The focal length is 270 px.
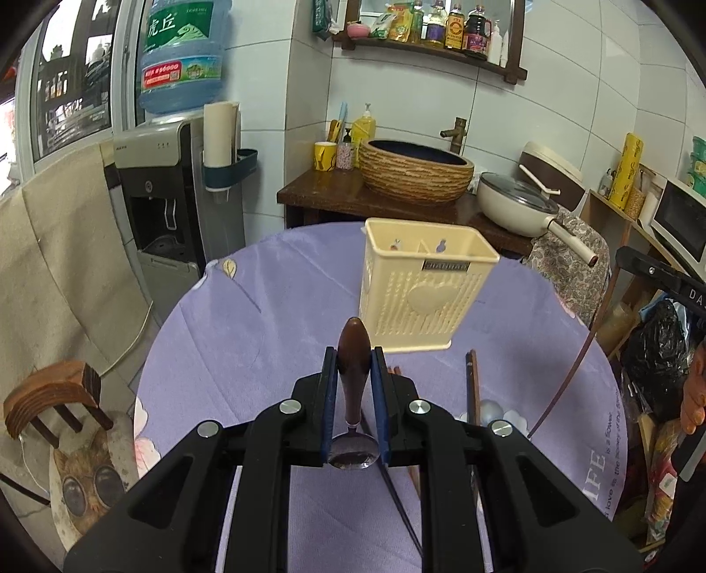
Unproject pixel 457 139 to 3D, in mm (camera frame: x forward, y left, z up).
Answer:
(872, -397, 554)

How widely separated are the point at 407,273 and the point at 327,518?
25.1 cm

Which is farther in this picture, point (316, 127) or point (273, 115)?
point (316, 127)

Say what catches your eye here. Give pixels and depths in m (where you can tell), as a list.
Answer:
- spoon (353, 366): 0.115 m
- water dispenser (176, 198)
- wooden chair (53, 396)
- purple tablecloth (273, 317): 0.365 m
- cream two-compartment utensil holder (418, 287): 0.273 m

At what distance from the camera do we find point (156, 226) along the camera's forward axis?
2.280 ft

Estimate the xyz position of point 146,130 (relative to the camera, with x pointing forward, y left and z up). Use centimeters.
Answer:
(46.1, 53.6, 40.2)

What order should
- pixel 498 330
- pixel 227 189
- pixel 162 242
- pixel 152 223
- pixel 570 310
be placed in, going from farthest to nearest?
pixel 162 242, pixel 152 223, pixel 227 189, pixel 570 310, pixel 498 330

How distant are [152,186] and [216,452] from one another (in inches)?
30.80

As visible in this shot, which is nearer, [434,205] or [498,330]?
[498,330]

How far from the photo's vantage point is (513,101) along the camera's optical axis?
0.77 metres

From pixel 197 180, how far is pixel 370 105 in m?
0.71

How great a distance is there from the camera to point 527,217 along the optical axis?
0.63m

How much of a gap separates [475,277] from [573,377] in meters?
0.27

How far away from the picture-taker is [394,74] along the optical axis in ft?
2.72

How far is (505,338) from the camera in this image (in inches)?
14.73

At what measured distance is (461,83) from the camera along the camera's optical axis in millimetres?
789

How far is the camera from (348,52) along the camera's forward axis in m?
0.80

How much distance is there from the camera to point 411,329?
0.32m
